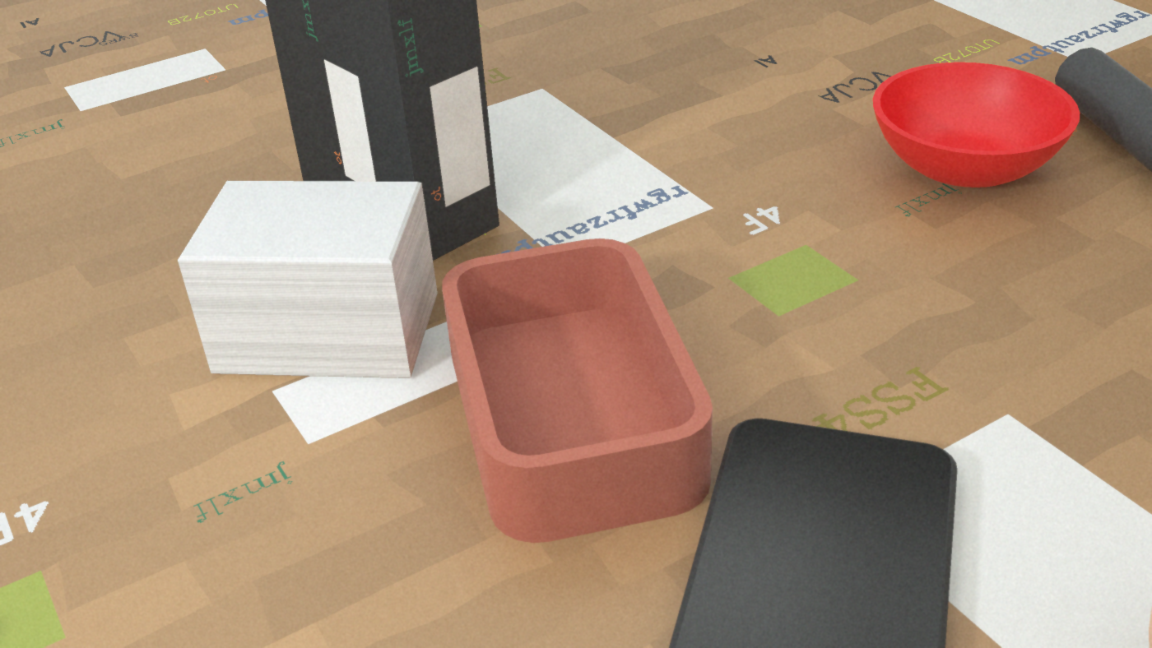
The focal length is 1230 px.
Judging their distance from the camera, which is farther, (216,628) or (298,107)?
(298,107)

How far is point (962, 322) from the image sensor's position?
0.430m

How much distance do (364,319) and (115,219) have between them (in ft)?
0.554

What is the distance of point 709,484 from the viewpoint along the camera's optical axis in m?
0.371

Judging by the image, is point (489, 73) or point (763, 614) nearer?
point (763, 614)

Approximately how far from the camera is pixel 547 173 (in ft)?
1.727

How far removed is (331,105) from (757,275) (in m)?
0.175

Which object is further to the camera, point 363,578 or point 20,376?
point 20,376

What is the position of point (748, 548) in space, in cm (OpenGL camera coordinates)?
(4.8, -6.2, -34.1)

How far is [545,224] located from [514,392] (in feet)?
0.354

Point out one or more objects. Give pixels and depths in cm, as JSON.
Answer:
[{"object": "tray", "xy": [576, 385], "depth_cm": 40.9}]

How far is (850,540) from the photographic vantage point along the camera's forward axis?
341mm

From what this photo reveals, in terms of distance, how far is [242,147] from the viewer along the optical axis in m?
0.558

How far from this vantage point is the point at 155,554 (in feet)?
1.185

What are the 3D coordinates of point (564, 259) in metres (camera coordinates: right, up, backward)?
(-0.004, 0.022, -0.426)

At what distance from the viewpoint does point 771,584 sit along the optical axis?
13.01 inches

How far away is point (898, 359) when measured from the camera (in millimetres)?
416
